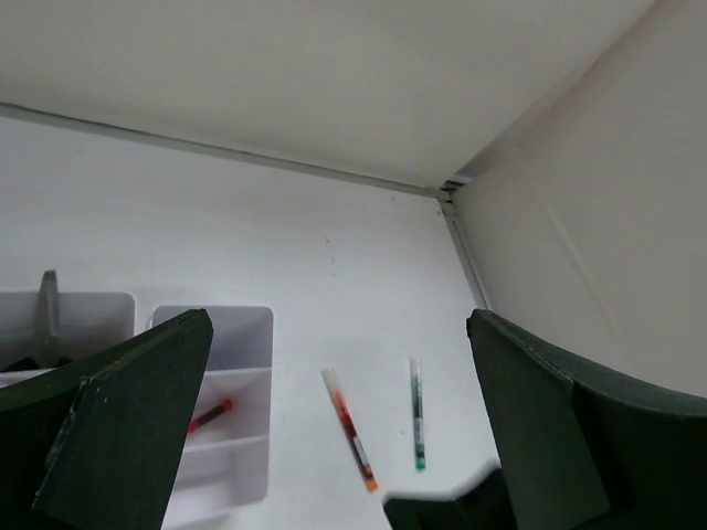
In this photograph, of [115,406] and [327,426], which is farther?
[327,426]

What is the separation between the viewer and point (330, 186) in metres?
0.665

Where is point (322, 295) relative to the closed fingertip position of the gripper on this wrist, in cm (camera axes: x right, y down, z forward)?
(-3.9, 1.5, 40.9)

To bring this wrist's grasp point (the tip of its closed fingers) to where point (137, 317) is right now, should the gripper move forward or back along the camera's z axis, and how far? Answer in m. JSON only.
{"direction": "forward", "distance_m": 0.154}

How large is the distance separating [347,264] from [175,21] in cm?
34.4

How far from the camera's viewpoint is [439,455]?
0.536 metres

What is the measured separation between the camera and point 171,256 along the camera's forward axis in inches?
18.69

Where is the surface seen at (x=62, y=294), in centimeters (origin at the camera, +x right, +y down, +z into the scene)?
(-19.3, 1.5, 28.0)

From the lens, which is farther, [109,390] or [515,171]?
[515,171]

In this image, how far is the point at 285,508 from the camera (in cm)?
41.4

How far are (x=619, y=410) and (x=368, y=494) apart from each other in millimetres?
456

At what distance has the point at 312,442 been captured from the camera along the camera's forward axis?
45.9 centimetres

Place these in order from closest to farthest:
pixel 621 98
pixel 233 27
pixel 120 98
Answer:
1. pixel 233 27
2. pixel 120 98
3. pixel 621 98

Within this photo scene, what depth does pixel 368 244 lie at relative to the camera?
2.125ft

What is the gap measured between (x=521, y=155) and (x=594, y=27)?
0.244 metres

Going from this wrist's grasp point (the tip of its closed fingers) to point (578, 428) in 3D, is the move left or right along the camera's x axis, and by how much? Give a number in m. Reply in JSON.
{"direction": "right", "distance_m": 0.046}

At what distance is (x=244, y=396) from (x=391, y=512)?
0.163 m

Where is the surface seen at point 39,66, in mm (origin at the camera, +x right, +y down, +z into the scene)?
(-328, -211, 442)

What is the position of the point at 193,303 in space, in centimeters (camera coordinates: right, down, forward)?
(-17.5, 3.4, 46.3)

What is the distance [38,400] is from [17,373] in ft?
0.823

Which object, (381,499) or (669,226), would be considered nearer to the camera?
(381,499)

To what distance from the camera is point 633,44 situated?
60.8 centimetres

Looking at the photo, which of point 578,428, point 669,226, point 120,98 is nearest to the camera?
point 578,428

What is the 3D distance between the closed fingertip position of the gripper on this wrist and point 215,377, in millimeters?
222

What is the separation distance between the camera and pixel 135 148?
0.515m

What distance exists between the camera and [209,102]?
52.7 centimetres

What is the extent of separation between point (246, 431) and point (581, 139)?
2.092 ft
